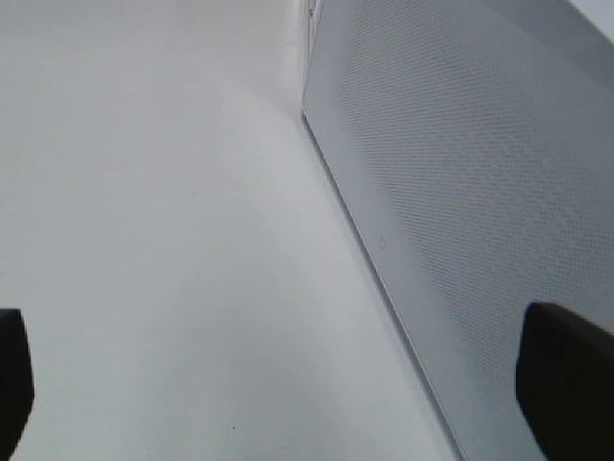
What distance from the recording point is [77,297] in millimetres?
382

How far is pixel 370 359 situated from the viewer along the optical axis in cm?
38.6

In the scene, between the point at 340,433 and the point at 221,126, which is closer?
the point at 340,433

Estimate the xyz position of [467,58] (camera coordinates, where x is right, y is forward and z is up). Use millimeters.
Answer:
(76, 287, 82)

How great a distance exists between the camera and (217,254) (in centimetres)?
41.9

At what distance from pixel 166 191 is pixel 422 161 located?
200 millimetres

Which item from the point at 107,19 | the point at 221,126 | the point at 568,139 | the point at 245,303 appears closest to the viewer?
the point at 568,139

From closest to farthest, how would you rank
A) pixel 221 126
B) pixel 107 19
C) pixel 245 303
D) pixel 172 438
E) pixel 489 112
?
1. pixel 489 112
2. pixel 172 438
3. pixel 245 303
4. pixel 221 126
5. pixel 107 19

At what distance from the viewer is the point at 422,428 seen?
14.29 inches

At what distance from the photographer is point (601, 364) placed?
3.89 inches

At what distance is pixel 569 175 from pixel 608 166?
2.0 cm

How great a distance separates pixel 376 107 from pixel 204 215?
0.483 feet

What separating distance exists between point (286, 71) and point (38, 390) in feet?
1.133

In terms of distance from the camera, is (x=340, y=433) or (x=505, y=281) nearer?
(x=505, y=281)

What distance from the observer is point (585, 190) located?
23.4 centimetres

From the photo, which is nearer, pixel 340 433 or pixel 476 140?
pixel 476 140

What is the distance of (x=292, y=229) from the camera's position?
442mm

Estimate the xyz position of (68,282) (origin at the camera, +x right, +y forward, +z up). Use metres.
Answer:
(-0.154, 0.387, -0.033)

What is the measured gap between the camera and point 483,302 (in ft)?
1.023

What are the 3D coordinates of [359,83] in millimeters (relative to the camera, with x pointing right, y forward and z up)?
(36, 406, 99)

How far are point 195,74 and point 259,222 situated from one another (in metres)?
0.178

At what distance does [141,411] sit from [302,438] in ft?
0.299

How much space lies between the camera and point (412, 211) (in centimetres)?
36.6
